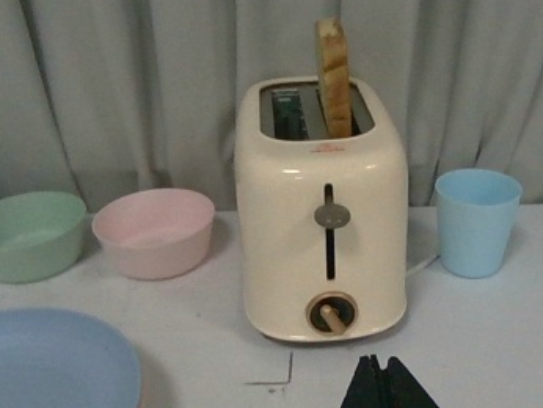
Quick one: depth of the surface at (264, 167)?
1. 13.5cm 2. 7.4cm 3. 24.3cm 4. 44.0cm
4
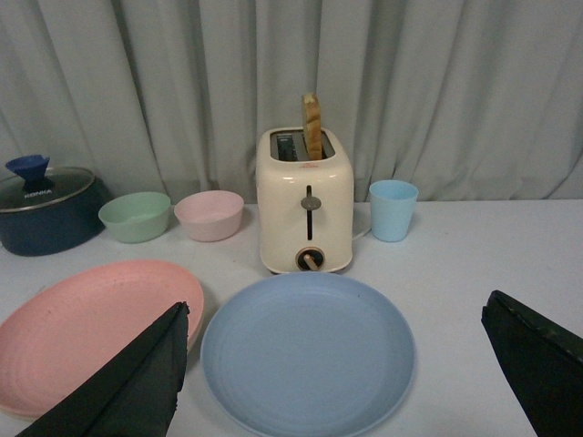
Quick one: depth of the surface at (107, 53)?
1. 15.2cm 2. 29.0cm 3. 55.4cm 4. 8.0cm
3
